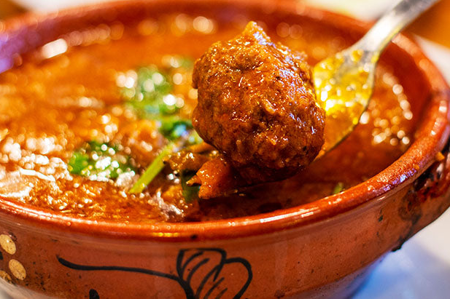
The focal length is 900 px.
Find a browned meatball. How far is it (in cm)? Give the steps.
Location: (258, 106)
Opposite edges: (229, 41), (289, 176)
Size in pixels = sqrt((289 - 229)**2 + (176 - 41)**2) = 148 px
True size ~ 3.9 cm
Distance = focal length * true size / size in pixels = 900 * 3.9 / 148 = 23.7 cm
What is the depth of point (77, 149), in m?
0.279
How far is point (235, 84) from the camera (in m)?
0.237
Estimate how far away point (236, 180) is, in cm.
24.7
